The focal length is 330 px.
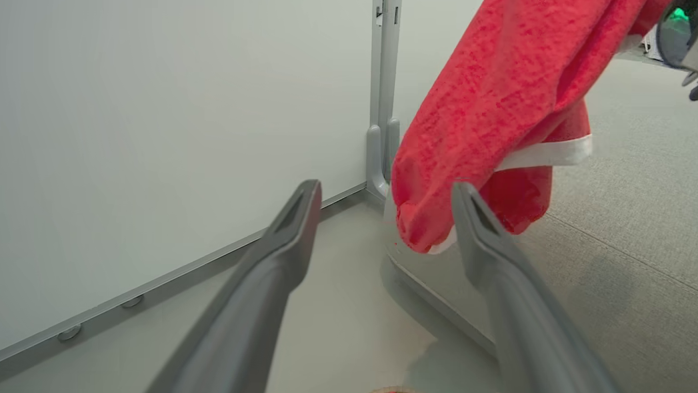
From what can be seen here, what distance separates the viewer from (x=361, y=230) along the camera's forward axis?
0.831m

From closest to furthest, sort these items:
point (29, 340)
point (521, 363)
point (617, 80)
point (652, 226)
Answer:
point (521, 363)
point (652, 226)
point (29, 340)
point (617, 80)

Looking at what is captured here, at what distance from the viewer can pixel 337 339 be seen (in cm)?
60.3

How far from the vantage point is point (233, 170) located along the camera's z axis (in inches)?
24.23

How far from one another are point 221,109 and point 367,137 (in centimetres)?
36.0

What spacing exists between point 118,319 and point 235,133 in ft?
1.369

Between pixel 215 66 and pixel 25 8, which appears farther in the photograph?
pixel 215 66

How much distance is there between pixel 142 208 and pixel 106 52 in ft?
0.794

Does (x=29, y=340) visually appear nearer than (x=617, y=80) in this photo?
Yes

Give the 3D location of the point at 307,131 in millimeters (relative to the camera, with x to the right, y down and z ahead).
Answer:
(-86, -137, 676)

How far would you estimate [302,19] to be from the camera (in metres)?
0.555

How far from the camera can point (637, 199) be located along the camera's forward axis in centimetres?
34.8

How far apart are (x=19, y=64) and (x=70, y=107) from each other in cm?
6.8

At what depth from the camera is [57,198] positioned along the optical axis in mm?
464

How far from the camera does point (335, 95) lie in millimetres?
679

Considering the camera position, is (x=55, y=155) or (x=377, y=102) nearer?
(x=55, y=155)

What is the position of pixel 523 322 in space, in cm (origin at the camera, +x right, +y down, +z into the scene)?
(3.5, 2.5, 6.3)

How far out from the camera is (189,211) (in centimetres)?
60.0

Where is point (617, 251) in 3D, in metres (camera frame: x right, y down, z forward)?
(0.289, 0.060, 0.325)

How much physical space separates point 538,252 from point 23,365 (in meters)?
0.826

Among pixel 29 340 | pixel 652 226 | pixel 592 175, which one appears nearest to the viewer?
pixel 652 226

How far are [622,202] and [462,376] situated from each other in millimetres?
374

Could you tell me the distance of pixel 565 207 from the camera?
1.205ft
